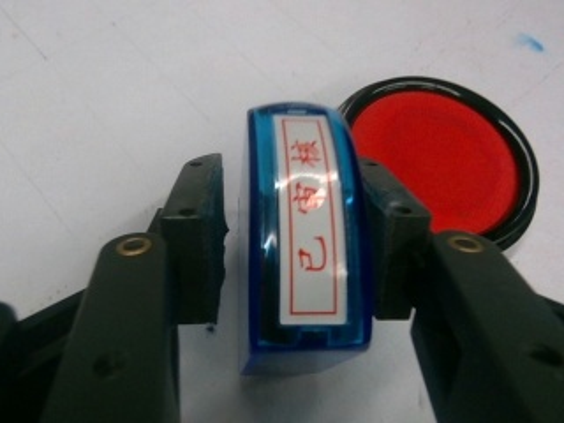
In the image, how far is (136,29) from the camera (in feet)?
0.494

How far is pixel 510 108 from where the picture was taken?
15.5 cm

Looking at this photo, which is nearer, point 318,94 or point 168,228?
point 168,228

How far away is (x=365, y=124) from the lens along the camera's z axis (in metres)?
0.128

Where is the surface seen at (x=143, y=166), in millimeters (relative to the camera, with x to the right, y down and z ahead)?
(-46, -15, 126)

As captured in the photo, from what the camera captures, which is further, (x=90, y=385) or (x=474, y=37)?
(x=474, y=37)

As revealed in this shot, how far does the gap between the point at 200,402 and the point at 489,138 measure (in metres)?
0.122

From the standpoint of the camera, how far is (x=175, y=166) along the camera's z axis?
0.127m

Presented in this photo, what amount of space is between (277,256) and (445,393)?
3.6cm

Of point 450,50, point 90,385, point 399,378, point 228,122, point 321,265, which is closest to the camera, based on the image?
point 90,385

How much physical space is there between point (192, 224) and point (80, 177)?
0.071 metres

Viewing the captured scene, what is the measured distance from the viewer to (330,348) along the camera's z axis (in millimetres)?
71

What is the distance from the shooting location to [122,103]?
0.135m

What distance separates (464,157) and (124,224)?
0.111 meters

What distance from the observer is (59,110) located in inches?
5.15

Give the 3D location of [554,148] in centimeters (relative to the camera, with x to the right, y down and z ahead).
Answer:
(10.3, -2.4, 14.9)

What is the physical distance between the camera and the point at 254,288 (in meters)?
0.072
